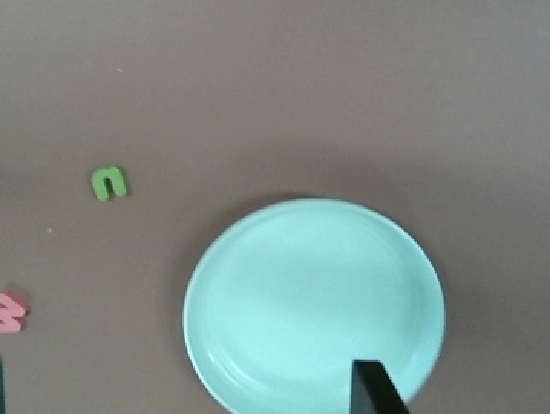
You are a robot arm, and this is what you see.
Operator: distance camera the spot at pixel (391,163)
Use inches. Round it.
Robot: The spot at pixel (391,163) sits about 18 inches away.
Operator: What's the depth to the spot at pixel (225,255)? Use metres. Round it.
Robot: 0.46 metres from the camera.
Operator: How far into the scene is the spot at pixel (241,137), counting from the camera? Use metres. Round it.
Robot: About 0.44 metres.
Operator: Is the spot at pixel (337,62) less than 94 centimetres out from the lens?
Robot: yes
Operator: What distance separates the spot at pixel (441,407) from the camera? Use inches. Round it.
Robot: It's roughly 20 inches from the lens.
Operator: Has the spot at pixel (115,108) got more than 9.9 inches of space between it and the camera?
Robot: yes
